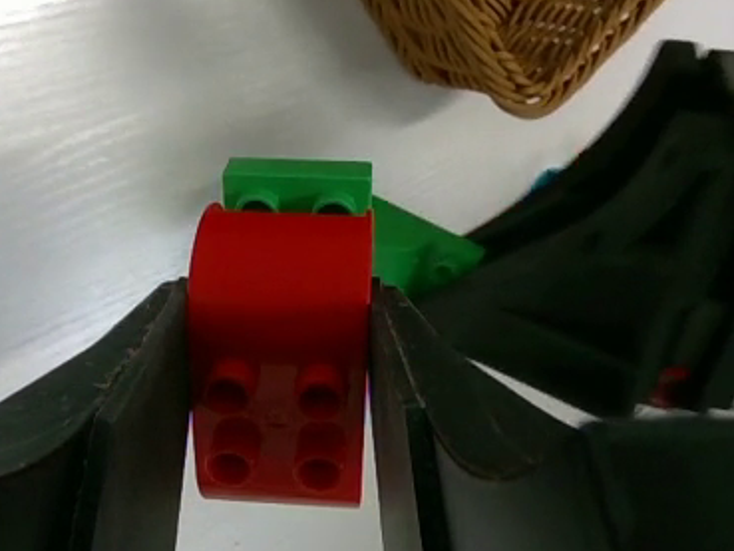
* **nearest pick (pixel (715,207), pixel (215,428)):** Pixel (215,428)
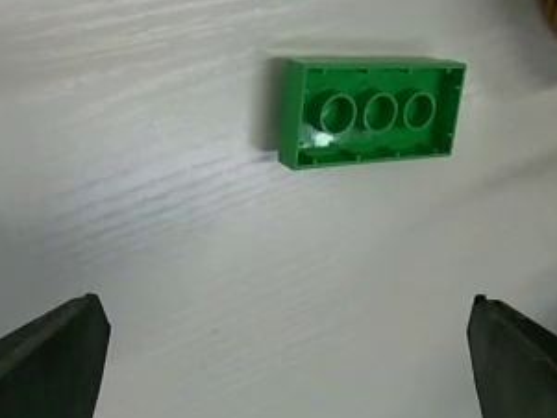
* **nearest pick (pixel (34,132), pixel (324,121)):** Pixel (34,132)
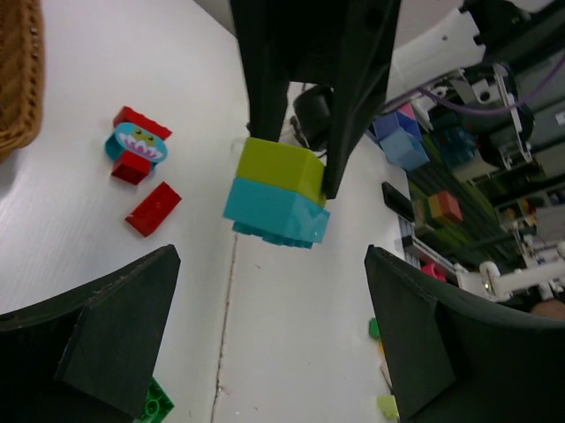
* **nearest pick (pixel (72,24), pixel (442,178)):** Pixel (72,24)
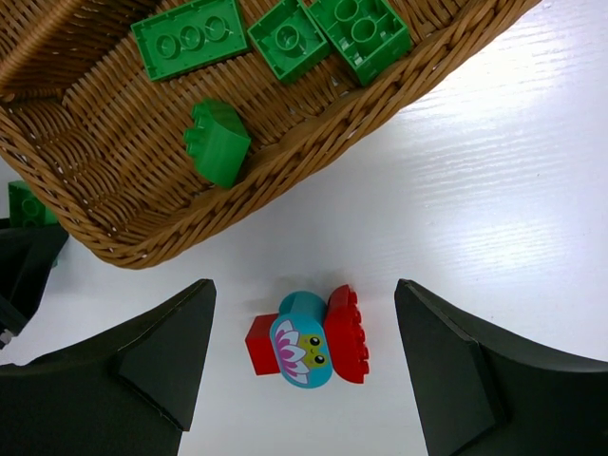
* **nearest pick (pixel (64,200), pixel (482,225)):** Pixel (64,200)
